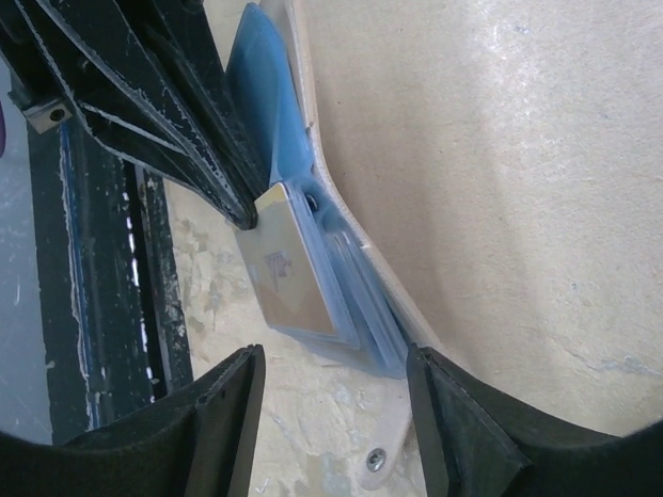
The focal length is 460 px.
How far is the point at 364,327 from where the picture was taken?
153mm

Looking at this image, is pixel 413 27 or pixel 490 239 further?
pixel 413 27

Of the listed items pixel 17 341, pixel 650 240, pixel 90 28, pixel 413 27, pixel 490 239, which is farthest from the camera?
pixel 17 341

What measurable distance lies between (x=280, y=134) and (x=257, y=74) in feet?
0.085

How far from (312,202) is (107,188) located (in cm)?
25.7

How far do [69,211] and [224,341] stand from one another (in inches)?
7.15

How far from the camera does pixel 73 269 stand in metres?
0.355

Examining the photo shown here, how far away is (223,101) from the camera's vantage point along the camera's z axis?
0.170 meters

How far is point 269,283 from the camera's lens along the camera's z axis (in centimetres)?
19.6

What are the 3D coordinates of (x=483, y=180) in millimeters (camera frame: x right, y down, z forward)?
(70, -31, 212)

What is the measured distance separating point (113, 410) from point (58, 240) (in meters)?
0.143

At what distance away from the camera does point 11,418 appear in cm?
38.2

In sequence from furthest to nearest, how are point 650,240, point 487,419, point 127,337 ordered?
point 127,337 > point 650,240 > point 487,419

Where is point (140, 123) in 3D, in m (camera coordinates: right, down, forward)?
(-0.073, -0.048, 0.178)

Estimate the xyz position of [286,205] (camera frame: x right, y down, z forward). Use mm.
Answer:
(-15, -14, 154)

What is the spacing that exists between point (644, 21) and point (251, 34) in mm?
158

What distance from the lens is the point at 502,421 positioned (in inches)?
3.11

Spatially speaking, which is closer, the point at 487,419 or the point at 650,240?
the point at 487,419

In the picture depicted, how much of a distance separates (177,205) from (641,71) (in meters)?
0.268

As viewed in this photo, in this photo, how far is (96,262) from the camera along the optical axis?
34.7cm

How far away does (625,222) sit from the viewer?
18.2cm

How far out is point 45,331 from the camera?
368 millimetres

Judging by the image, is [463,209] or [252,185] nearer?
[252,185]
